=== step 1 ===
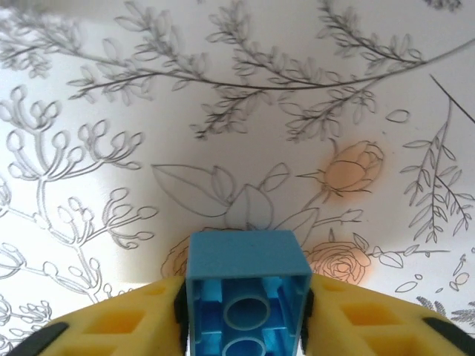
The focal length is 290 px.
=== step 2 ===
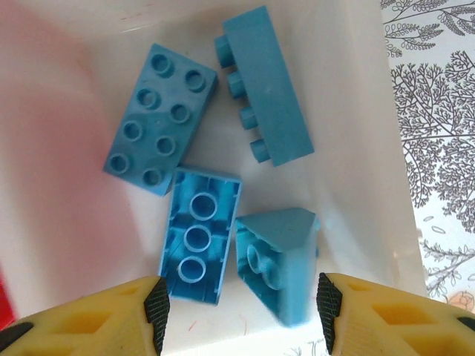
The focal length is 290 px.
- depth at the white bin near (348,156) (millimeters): 160
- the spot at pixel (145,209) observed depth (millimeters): 158
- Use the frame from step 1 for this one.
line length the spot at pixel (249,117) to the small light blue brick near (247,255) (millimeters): 38
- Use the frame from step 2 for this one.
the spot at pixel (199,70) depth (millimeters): 128
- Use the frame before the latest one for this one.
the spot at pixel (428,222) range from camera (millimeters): 102
